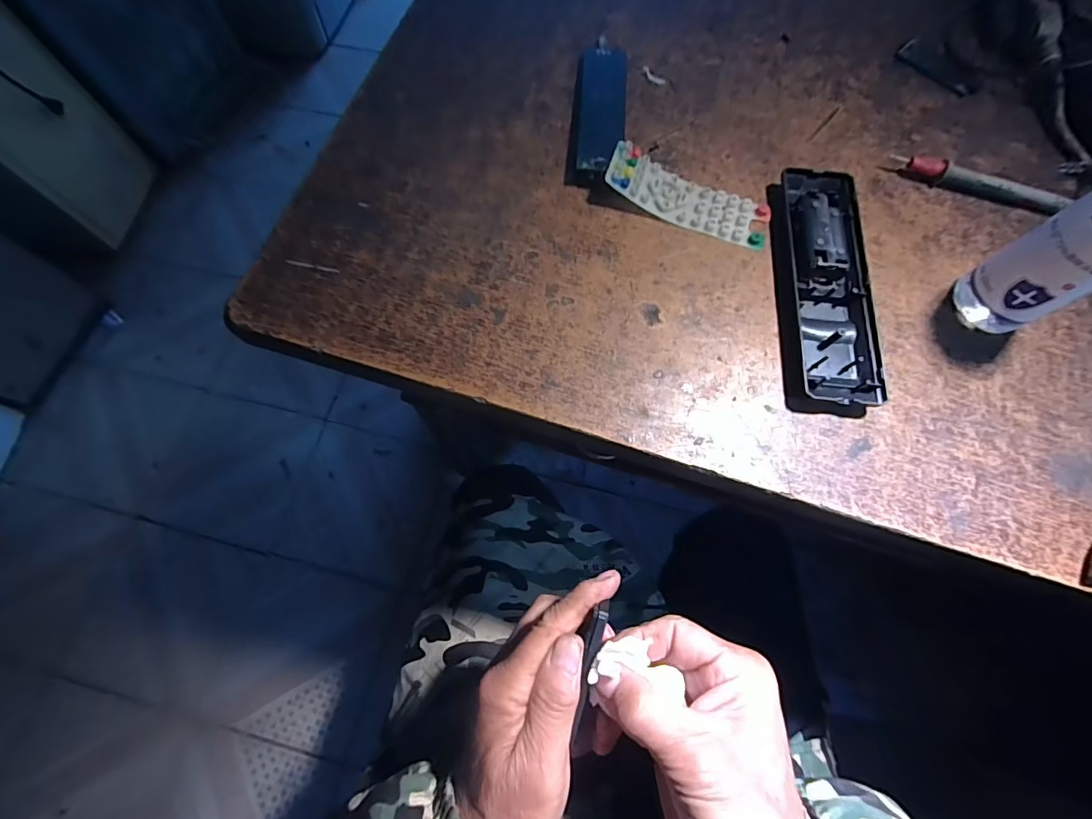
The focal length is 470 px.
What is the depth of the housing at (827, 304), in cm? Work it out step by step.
Opposite edges: (808, 170), (845, 407)
True span: about 12.9 cm
Span in the image = sqrt((845 - 808)^2 + (407 - 170)^2) = 240 px
Depth = focal length * true span / span in the image = 470 * 12.9 / 240 = 25.3 cm
